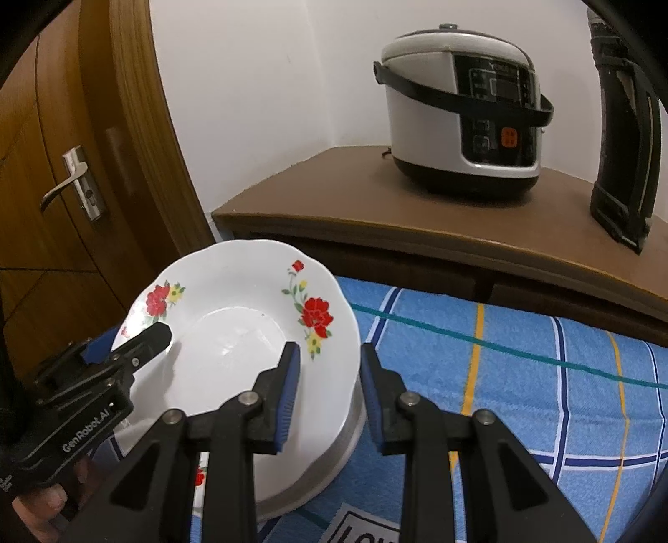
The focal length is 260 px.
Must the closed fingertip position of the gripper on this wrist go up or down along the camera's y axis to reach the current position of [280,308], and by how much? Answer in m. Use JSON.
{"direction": "up", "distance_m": 0.021}

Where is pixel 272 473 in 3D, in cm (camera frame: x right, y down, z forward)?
(-2.3, 7.9, 8.5)

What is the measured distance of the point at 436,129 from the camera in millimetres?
201

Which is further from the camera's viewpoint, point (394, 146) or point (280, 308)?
point (394, 146)

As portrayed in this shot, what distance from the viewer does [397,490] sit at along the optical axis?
0.332ft

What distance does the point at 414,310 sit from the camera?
0.199 meters

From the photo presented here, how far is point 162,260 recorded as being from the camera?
1.244 feet

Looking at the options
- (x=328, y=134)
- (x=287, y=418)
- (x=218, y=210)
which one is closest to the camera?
(x=287, y=418)

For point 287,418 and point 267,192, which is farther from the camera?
point 267,192

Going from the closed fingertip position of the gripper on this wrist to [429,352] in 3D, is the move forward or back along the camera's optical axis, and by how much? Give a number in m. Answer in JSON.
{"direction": "forward", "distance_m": 0.038}

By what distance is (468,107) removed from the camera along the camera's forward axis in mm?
166

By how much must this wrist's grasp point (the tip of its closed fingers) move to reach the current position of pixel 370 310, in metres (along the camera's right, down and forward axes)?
(0.035, -0.016, 0.079)

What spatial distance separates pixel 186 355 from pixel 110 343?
66mm

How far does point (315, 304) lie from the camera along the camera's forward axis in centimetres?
14.6

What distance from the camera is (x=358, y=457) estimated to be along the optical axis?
12.2 cm

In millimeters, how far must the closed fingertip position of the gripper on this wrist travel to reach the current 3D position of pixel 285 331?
39

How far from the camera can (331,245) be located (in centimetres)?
28.1

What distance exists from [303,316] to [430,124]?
0.219 m

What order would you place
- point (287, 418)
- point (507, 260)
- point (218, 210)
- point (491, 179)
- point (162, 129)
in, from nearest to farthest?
1. point (287, 418)
2. point (507, 260)
3. point (491, 179)
4. point (162, 129)
5. point (218, 210)

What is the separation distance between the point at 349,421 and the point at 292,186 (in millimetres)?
345

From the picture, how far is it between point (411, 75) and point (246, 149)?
292mm

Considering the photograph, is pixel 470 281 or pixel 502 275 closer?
pixel 502 275

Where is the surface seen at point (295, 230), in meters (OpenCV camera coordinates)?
(-0.036, -0.063, 0.290)

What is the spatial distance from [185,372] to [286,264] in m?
0.103

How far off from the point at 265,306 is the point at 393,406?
115 millimetres

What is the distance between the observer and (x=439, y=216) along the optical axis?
227 millimetres

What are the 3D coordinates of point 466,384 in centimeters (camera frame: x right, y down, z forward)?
(9.2, 6.5, 14.1)
